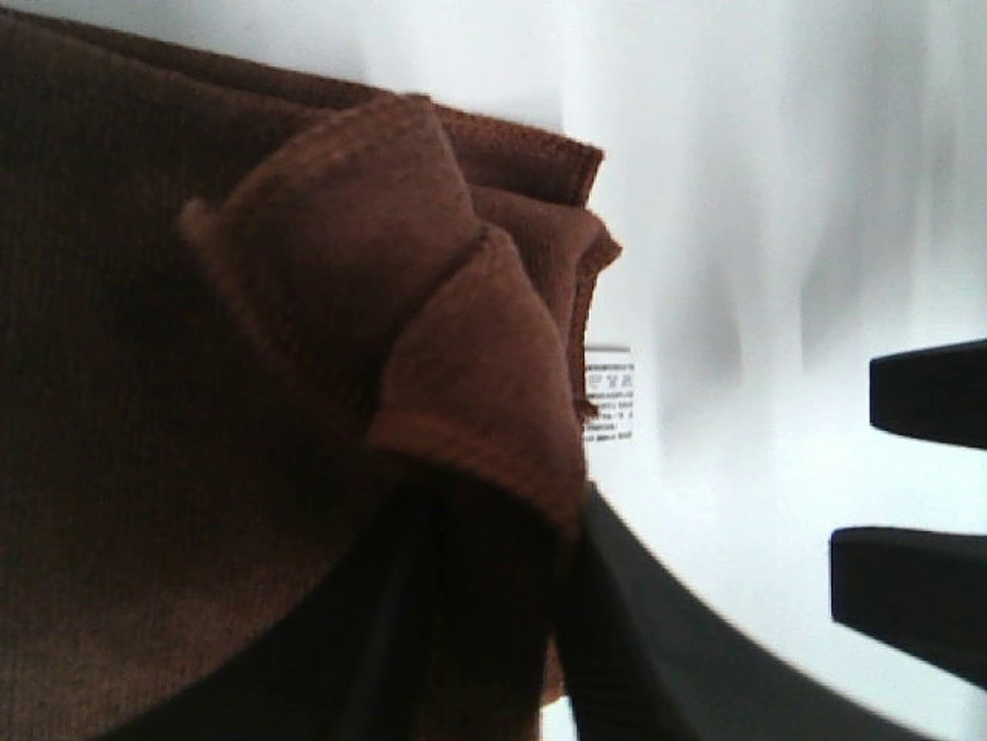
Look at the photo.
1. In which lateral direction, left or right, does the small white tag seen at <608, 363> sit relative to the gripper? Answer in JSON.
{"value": "right"}
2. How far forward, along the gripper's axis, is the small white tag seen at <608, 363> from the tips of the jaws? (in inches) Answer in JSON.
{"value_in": 3.3}
